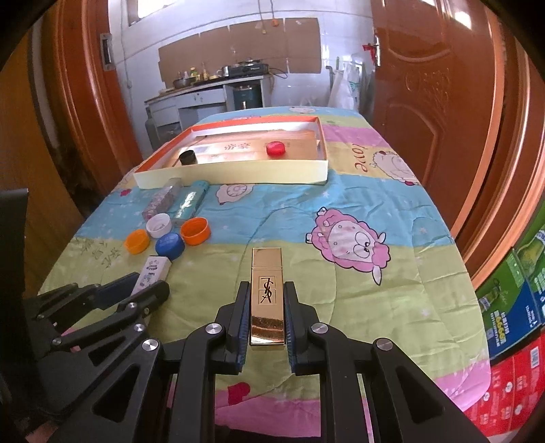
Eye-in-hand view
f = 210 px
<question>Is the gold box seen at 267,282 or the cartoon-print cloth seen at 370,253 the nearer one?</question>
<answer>gold box</answer>
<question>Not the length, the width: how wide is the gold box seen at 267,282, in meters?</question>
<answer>0.017</answer>
